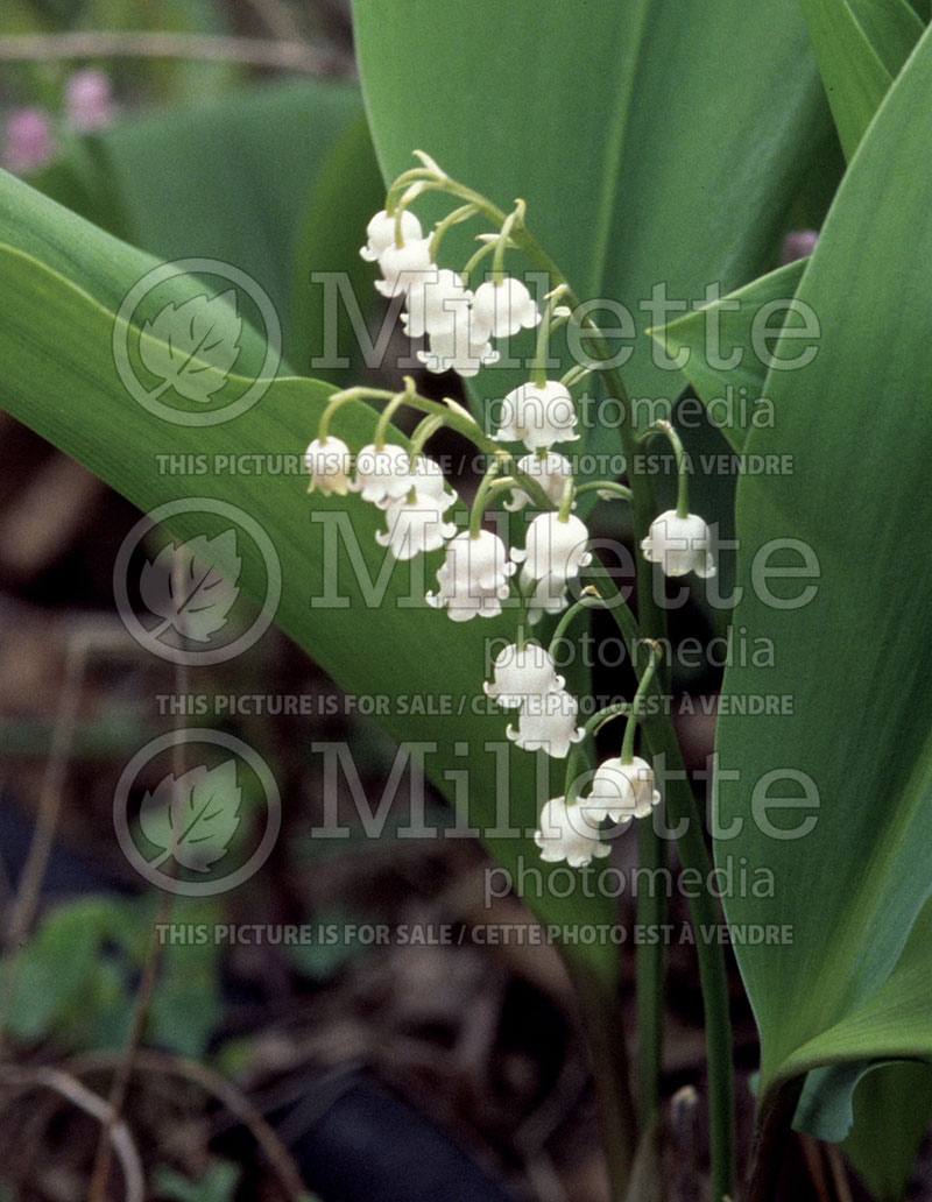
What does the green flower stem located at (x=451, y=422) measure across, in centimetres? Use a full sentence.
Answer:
In reality, the green flower stem located at (x=451, y=422) is 0.2 cm wide.
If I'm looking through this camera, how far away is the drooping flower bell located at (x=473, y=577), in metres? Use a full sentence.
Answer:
The drooping flower bell located at (x=473, y=577) lies at roughly 0.167 m from the camera.
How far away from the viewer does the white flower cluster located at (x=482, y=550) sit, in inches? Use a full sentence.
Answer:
The depth of the white flower cluster located at (x=482, y=550) is 6.6 in.
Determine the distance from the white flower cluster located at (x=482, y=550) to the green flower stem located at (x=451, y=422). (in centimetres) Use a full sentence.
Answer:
The straight-line distance between the white flower cluster located at (x=482, y=550) and the green flower stem located at (x=451, y=422) is 1.2 cm.
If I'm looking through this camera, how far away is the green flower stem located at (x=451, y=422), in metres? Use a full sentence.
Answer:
From the lens, the green flower stem located at (x=451, y=422) is about 0.167 m away.
